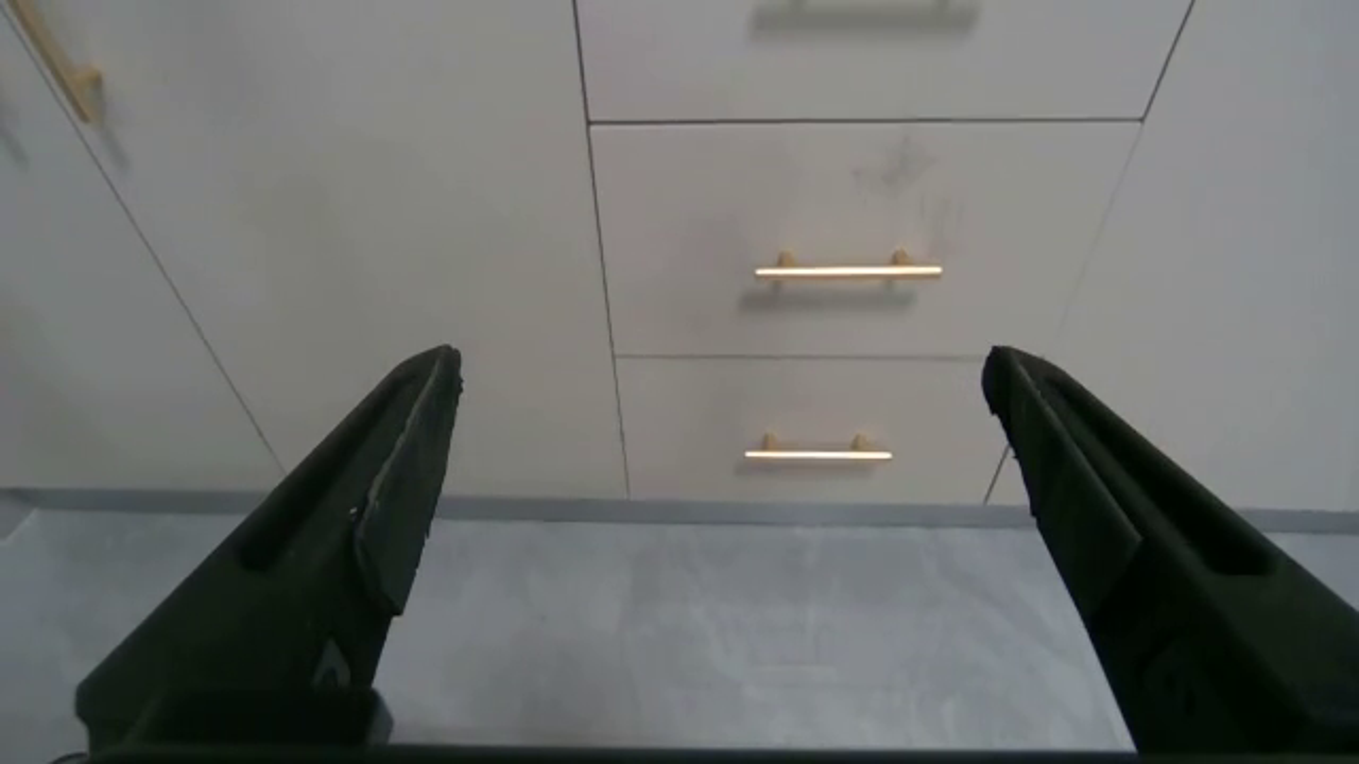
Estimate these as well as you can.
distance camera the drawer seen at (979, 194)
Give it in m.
0.562 metres
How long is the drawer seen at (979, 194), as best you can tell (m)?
0.419 metres
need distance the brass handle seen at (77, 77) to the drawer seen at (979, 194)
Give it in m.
0.706 metres
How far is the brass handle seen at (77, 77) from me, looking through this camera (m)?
0.523 metres
